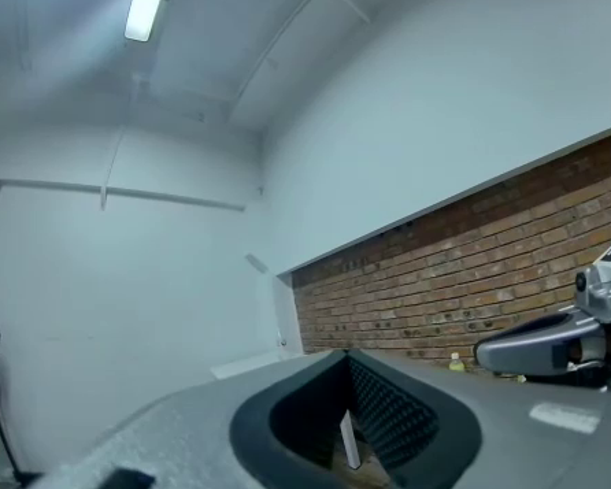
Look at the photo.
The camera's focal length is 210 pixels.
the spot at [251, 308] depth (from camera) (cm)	172.6
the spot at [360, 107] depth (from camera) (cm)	114.5
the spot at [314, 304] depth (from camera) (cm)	160.0
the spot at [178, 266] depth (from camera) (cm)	151.6
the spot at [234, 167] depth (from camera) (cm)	204.1
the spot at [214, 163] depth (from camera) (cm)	192.0
